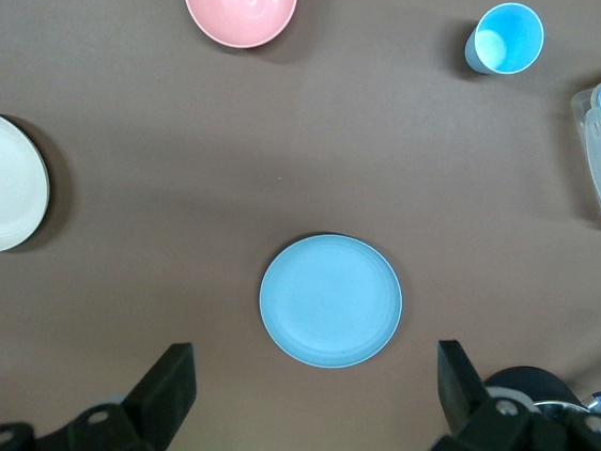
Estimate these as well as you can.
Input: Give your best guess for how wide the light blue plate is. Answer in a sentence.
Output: That'd be about 20.3 centimeters.
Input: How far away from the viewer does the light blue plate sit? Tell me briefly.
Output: Estimated at 60.1 centimeters.
